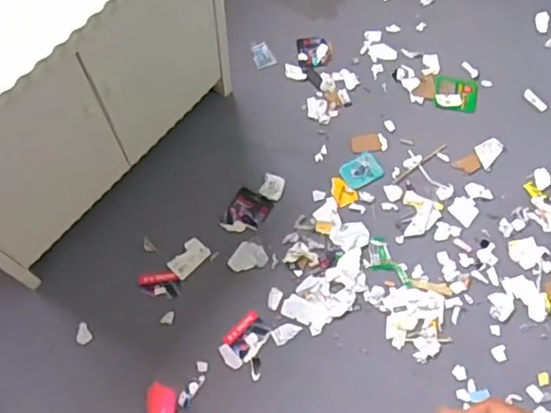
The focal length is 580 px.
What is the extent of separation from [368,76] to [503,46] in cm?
42.6

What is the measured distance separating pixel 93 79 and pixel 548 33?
4.537 ft

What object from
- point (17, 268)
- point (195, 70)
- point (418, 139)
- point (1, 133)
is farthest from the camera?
point (418, 139)

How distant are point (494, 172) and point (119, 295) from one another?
102.9 cm

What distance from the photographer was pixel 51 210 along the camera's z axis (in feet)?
4.345

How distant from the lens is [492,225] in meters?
1.509

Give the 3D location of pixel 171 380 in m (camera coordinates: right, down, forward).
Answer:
(-0.246, 0.410, 1.368)

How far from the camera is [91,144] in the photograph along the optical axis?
1267 millimetres

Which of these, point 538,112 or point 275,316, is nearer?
point 275,316

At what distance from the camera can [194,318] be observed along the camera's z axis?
141.7cm

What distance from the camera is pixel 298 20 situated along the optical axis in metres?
1.748

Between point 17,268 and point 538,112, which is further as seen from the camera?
point 538,112

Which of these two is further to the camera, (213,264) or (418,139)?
(418,139)

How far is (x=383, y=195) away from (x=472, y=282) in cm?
30.7

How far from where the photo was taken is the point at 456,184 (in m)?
1.555

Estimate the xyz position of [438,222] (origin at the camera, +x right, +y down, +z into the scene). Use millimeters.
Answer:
(422, 42, 1517)

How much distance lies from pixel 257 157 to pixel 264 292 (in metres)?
0.369

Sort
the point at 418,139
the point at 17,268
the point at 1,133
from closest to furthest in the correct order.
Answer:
1. the point at 1,133
2. the point at 17,268
3. the point at 418,139

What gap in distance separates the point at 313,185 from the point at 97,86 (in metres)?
0.632

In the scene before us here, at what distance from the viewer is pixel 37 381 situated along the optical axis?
136.8cm

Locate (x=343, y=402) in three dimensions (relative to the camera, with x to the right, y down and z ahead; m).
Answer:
(0.155, 0.449, 1.337)

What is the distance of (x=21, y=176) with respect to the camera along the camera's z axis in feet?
3.746

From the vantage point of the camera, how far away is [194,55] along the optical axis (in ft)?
4.520
